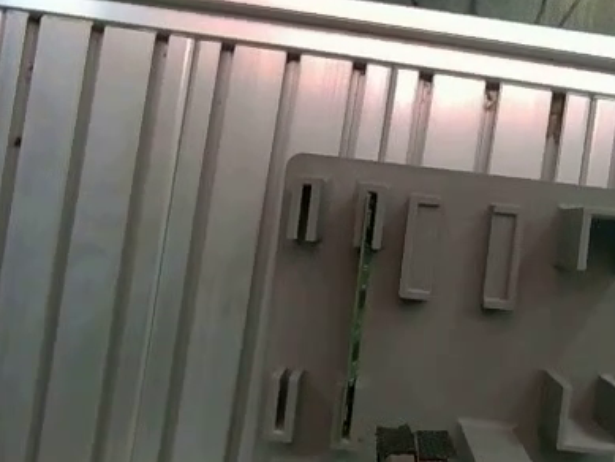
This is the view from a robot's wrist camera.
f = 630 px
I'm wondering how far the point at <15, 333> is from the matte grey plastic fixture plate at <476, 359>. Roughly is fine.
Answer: 274mm
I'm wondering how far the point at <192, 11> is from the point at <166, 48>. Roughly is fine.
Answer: 27mm
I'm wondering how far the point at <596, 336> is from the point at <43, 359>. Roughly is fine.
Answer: 327mm
